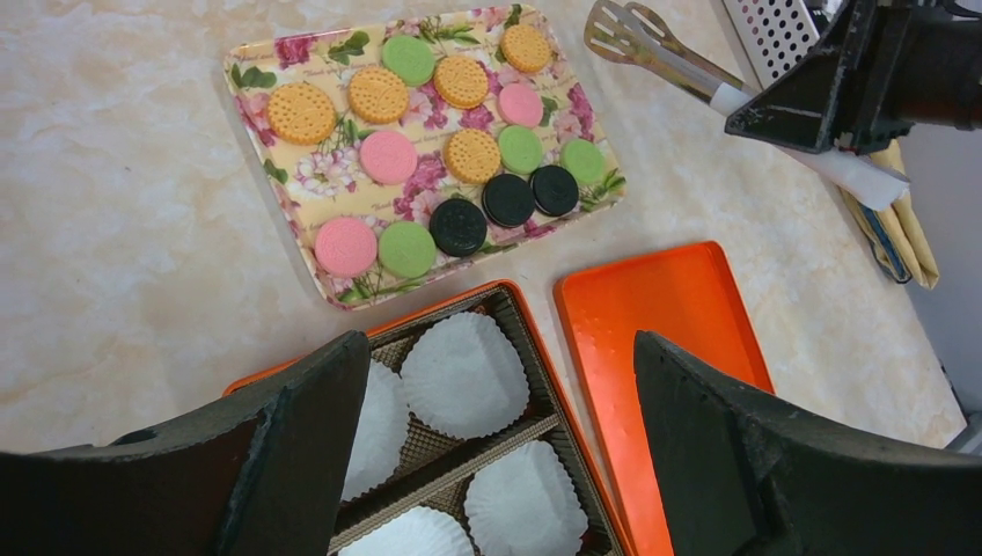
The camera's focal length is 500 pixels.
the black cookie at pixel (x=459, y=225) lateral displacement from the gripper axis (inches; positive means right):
-1.3
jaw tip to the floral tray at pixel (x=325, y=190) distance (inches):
10.7
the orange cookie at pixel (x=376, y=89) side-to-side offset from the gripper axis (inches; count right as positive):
-3.9
